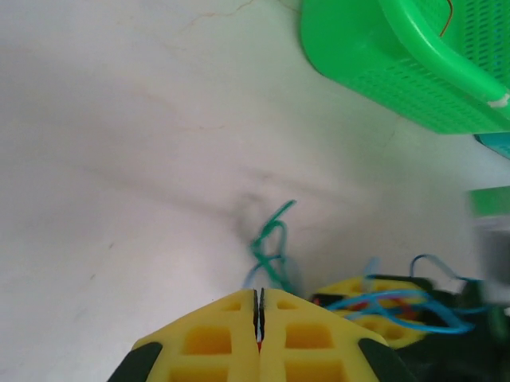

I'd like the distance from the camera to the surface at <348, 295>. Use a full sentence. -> The camera is separated from the surface at <348, 295> by 7.2 in.
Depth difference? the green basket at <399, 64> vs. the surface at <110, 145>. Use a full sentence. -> From the camera, the green basket at <399, 64> is more distant than the surface at <110, 145> by 1.0 in.
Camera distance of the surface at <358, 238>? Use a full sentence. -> As far as I can tell, the surface at <358, 238> is 9.6 in from the camera.
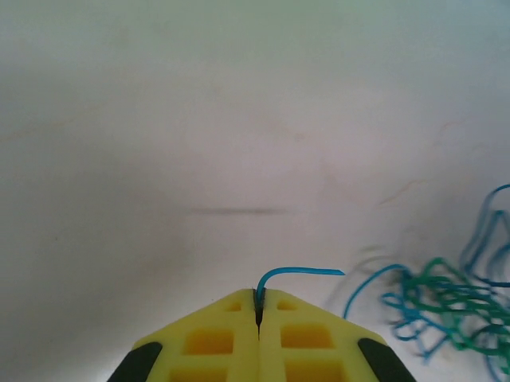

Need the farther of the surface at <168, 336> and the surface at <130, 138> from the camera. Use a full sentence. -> Between the surface at <168, 336> and the surface at <130, 138>, the greater distance from the camera belongs to the surface at <130, 138>.
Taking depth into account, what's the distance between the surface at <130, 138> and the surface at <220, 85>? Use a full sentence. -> The Euclidean distance from the surface at <130, 138> to the surface at <220, 85> measures 1.7 in.
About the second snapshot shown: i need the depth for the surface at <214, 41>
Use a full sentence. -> The surface at <214, 41> appears at a camera distance of 5.2 in.
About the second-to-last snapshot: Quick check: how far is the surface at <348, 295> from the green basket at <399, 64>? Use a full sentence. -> The 3D distance between the surface at <348, 295> and the green basket at <399, 64> comes to 5.5 in.
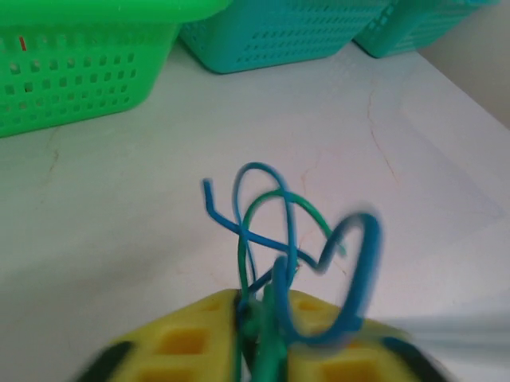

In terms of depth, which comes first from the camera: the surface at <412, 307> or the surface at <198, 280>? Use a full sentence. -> Of the surface at <412, 307> and the surface at <198, 280>, the lower depth value goes to the surface at <198, 280>.
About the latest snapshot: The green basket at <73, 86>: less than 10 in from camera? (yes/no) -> Yes.
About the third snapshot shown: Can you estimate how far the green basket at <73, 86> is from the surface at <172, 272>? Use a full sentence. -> The straight-line distance between the surface at <172, 272> and the green basket at <73, 86> is 4.2 in.
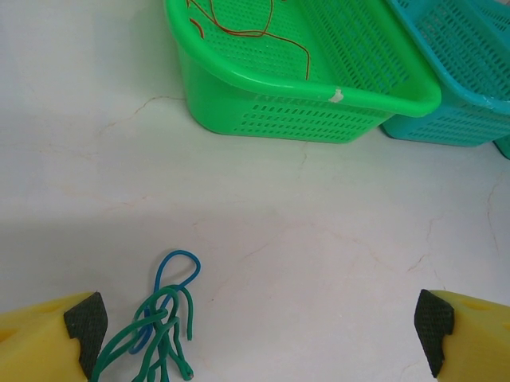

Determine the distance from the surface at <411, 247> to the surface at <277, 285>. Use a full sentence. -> Taking depth into account, the surface at <411, 247> and the surface at <277, 285> are 6.4 in apart.
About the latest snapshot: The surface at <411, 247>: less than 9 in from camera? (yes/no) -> No.
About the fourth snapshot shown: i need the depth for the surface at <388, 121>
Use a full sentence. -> Measured from the camera, the surface at <388, 121> is 15.3 in away.
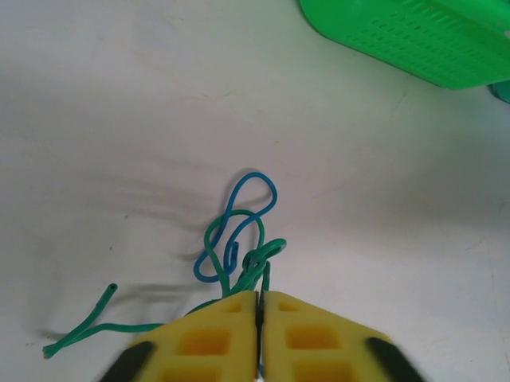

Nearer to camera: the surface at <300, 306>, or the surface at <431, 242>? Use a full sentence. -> Looking at the surface at <300, 306> and the surface at <431, 242>, the camera sits closer to the surface at <300, 306>.
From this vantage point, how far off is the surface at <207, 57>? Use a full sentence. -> In camera coordinates, the surface at <207, 57> has a depth of 7.3 in.
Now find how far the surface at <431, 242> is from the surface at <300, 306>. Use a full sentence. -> The surface at <431, 242> lies at a distance from the surface at <300, 306> of about 8.7 in.
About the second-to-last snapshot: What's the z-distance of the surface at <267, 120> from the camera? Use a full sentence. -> From the lens, the surface at <267, 120> is about 10.6 in away.
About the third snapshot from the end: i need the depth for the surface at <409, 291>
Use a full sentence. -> The surface at <409, 291> lies at roughly 8.5 in from the camera.
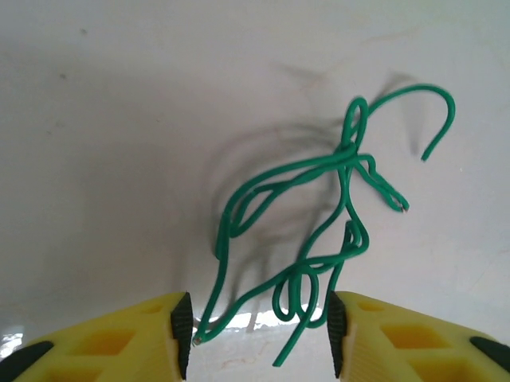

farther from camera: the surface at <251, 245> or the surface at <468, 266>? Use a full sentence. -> As for the surface at <251, 245> and the surface at <468, 266>, the farther away is the surface at <468, 266>.
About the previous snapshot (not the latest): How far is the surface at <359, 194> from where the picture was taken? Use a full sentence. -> The camera is separated from the surface at <359, 194> by 8.9 in.
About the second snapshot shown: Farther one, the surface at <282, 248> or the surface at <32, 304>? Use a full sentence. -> Out of the surface at <282, 248> and the surface at <32, 304>, the one further from the camera is the surface at <282, 248>.
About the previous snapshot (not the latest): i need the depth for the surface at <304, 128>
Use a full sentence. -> The distance between the camera and the surface at <304, 128> comes out to 8.3 in.
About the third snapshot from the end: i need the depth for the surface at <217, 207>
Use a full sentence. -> The picture puts the surface at <217, 207> at a depth of 10.0 in.
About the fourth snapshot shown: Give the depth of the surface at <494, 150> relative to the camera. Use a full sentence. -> The range from the camera to the surface at <494, 150> is 19.9 in.
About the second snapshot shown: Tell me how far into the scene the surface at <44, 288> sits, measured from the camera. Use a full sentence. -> The range from the camera to the surface at <44, 288> is 3.9 in.
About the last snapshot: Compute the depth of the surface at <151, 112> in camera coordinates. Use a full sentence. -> The scene depth at the surface at <151, 112> is 4.4 in.
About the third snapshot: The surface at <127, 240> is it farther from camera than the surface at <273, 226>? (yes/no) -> No.
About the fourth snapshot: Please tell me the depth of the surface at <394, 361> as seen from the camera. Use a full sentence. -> Along the camera's viewing axis, the surface at <394, 361> is 9.6 in out.
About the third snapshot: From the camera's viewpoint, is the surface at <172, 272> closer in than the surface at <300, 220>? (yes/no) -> Yes.
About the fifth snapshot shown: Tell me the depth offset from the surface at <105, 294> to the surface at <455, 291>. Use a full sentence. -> The depth of the surface at <455, 291> minus the depth of the surface at <105, 294> comes out to 4.7 in.
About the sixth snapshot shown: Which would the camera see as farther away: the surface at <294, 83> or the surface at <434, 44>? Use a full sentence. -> Seen from the camera, of the surface at <294, 83> and the surface at <434, 44> the further one is the surface at <434, 44>.
